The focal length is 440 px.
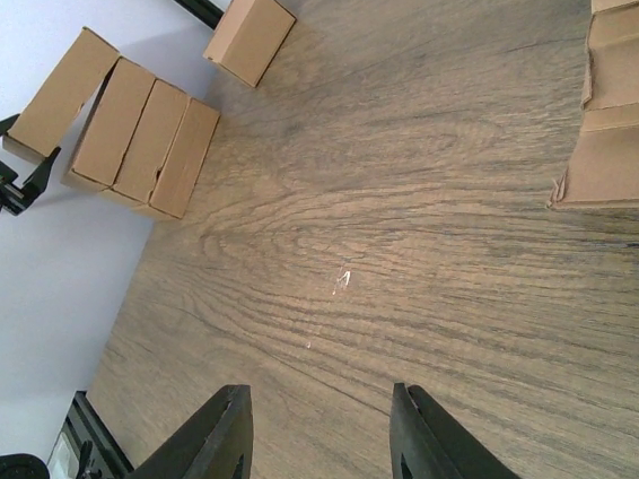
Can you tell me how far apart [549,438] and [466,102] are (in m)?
0.23

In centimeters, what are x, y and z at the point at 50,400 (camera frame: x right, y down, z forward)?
(-44.6, 26.6, 71.0)

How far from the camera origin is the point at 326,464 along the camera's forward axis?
11.72 inches

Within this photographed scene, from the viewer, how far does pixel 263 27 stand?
1.968ft

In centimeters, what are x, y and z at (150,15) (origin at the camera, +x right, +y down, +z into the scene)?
(-30.6, -40.6, 80.0)

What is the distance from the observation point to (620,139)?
0.739 ft

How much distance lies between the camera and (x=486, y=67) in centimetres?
32.7

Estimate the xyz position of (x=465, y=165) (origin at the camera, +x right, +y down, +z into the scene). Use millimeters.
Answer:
(101, -51, 307)

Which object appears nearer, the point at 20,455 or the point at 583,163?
the point at 583,163

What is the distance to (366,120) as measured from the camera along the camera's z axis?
411 mm

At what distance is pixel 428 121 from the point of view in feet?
1.15

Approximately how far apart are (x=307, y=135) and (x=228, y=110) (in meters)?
0.26

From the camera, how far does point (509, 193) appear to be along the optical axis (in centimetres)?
27.4

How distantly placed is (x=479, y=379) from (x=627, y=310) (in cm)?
8.1

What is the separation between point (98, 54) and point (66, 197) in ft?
0.81

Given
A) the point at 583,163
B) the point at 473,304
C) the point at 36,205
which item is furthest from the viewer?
the point at 36,205

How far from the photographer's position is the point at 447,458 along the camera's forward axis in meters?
0.06

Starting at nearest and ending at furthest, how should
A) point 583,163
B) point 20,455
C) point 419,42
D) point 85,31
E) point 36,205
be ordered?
point 583,163 → point 419,42 → point 20,455 → point 85,31 → point 36,205

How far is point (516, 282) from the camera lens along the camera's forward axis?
0.25 meters

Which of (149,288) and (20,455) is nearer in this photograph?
(20,455)

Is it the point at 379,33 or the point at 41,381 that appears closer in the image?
the point at 379,33

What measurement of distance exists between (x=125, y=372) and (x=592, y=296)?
23.05 inches
